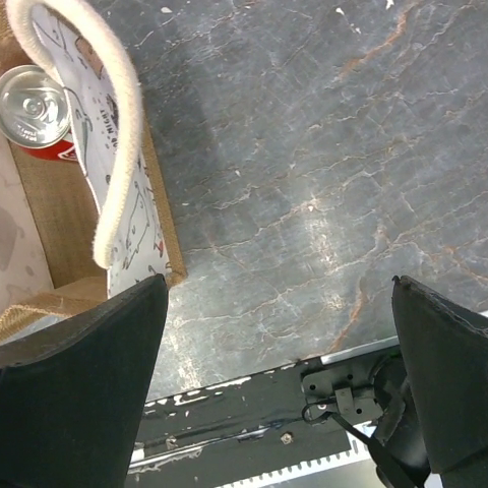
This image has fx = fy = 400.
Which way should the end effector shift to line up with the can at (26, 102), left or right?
left

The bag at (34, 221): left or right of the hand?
left

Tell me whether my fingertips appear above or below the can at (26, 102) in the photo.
below

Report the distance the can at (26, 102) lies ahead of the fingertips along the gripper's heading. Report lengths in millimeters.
158 mm

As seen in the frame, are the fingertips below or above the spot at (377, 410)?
above

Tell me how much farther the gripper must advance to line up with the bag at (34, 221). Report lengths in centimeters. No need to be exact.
18 cm

